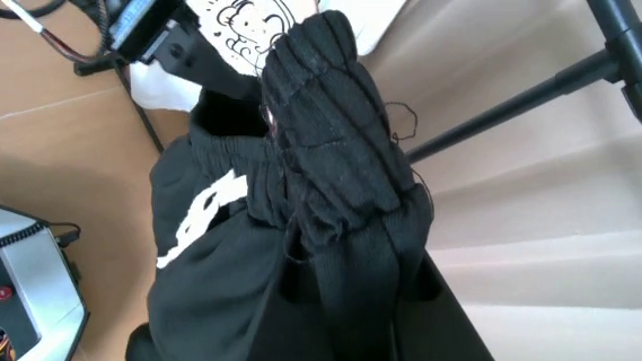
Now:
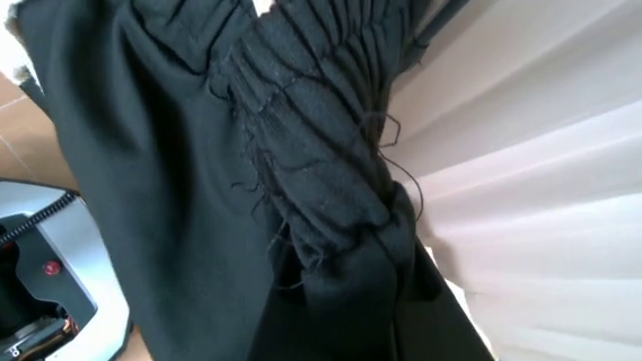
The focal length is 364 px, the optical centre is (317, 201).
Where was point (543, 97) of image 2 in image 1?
[458, 221]
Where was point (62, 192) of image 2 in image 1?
[33, 221]
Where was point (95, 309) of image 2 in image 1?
[38, 338]
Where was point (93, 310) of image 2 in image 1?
[35, 339]
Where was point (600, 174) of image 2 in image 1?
[493, 287]
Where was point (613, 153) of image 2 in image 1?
[501, 275]
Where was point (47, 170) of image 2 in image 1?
[13, 190]
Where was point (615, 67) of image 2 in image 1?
[505, 215]
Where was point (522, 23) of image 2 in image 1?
[449, 166]
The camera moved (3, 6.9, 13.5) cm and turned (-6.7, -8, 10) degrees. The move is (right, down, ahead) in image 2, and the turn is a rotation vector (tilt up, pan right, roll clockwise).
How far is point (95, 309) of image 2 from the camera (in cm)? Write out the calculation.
Match in image 1: (38, 338)
Lens distortion: small
Corrected for the turn = (38, 338) rotated by (6.7, 8, -10) degrees = (140, 318)
Disparity in x = 140 - 95 = 45 px
Pixels from centre = 140 - 317 = -177 px
Depth = (focal length · move right - pixels from centre · move ahead) / disparity = (364 · 3 - (-177) · 13.5) / 45 = (1092 - (-2389.5)) / 45 = 3481.5 / 45 = 77.4 cm
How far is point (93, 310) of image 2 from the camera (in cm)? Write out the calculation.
Match in image 1: (35, 339)
Lens distortion: small
Corrected for the turn = (35, 339) rotated by (6.7, 8, -10) degrees = (138, 320)
Disparity in x = 138 - 93 = 45 px
Pixels from centre = 138 - 317 = -179 px
Depth = (focal length · move right - pixels from centre · move ahead) / disparity = (364 · 3 - (-179) · 13.5) / 45 = (1092 - (-2416.5)) / 45 = 3508.5 / 45 = 78.0 cm
